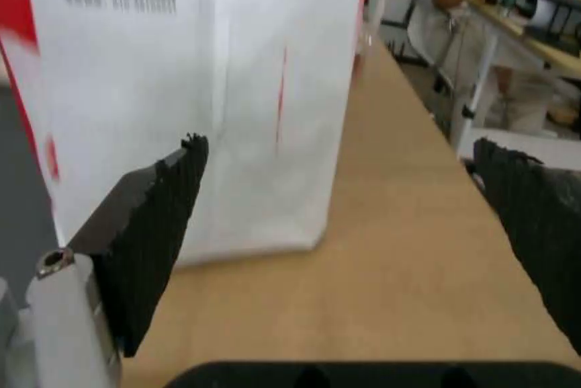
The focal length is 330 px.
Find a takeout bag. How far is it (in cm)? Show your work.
Pixel: (195, 74)
Opposite edges: (15, 85), (348, 85)
Span in the image = 348 − 15 = 333 px
Physical span ≈ 20.8 cm
Depth = focal length × physical span ÷ span in the image = 330 × 20.8 ÷ 333 = 20.6 cm
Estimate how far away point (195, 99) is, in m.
0.212
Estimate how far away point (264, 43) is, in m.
0.213
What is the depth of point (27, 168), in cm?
30.7
